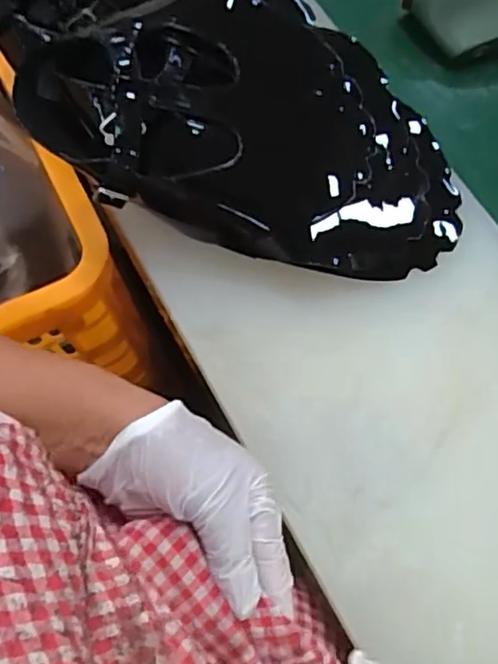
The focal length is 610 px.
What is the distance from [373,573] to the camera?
1.138 ft

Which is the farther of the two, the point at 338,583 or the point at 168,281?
the point at 168,281

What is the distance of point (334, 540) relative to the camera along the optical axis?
1.165 feet

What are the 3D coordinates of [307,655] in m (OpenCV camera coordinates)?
(0.032, 0.170, 0.319)

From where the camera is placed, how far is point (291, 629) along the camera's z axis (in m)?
0.314

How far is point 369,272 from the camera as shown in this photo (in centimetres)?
42.8

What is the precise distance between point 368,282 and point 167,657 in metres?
0.265

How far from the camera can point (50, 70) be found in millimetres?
410

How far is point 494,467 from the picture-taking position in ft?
1.198

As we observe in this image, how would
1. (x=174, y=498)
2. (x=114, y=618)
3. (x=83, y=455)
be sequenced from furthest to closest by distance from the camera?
(x=83, y=455) > (x=174, y=498) > (x=114, y=618)

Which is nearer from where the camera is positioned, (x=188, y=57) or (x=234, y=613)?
(x=234, y=613)

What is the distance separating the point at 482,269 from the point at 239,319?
7.16 inches

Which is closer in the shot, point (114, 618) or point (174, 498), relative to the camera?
point (114, 618)

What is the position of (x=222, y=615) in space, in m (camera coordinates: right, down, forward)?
(-0.011, 0.143, 0.314)

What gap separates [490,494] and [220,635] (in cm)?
17.7

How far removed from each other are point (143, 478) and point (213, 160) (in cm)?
20.0

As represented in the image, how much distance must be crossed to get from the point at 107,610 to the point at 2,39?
0.396 meters

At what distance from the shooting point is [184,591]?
0.319m

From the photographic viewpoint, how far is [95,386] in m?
0.341

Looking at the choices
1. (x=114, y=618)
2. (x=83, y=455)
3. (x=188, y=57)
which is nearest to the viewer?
(x=114, y=618)

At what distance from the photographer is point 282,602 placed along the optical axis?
320mm

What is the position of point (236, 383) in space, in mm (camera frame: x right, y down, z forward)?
(-5, 34, 402)

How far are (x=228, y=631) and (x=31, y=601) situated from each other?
0.441 feet
